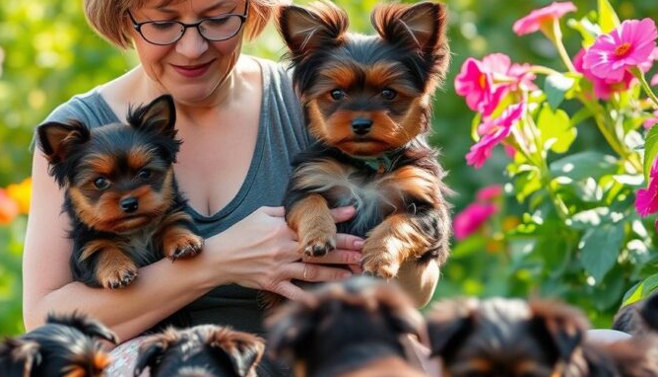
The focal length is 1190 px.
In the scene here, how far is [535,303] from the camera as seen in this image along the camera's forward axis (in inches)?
108

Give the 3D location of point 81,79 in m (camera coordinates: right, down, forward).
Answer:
(-1.81, -0.80, 8.61)

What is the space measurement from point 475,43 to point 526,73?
117 inches

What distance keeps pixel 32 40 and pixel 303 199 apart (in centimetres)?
556

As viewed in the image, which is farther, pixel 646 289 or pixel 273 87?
pixel 273 87

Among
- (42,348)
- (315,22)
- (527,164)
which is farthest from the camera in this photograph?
(527,164)

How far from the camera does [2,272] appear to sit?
23.8ft

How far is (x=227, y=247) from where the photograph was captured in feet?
13.7

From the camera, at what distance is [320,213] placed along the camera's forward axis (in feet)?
13.2

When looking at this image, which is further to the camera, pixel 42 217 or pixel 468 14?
pixel 468 14

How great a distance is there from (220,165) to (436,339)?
7.10 ft

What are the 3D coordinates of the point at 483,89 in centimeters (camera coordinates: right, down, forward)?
(59, -38, 456)

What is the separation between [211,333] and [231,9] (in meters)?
1.58

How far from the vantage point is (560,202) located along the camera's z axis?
15.8ft

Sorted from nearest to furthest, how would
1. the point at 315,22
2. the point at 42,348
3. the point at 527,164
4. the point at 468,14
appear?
the point at 42,348, the point at 315,22, the point at 527,164, the point at 468,14

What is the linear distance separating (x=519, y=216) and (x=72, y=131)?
11.2 ft

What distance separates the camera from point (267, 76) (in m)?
4.98

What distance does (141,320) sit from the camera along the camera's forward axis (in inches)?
167

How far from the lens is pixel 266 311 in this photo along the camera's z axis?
14.2 ft

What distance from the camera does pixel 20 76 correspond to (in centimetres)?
908

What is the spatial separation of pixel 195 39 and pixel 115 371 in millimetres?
1213

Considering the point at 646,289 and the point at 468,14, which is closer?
the point at 646,289

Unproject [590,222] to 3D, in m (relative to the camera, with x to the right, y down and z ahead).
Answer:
(1.03, 0.13, 4.71)
